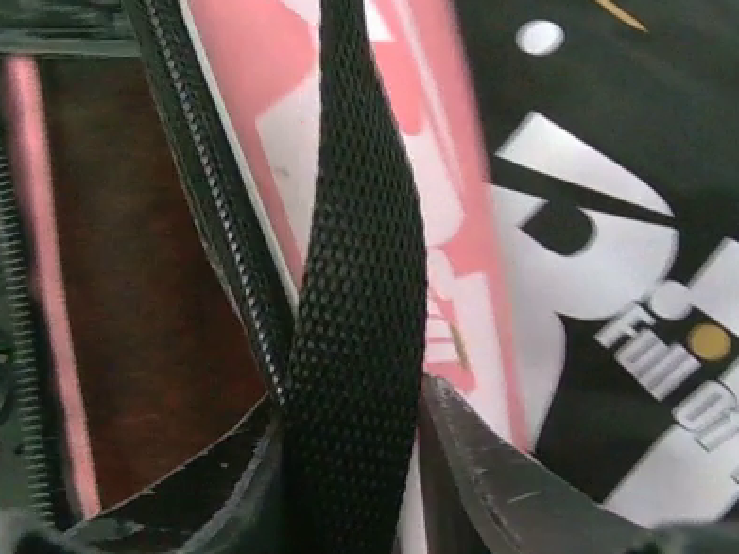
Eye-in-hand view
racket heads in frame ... nope
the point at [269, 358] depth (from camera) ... 12.1cm
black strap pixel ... [352, 190]
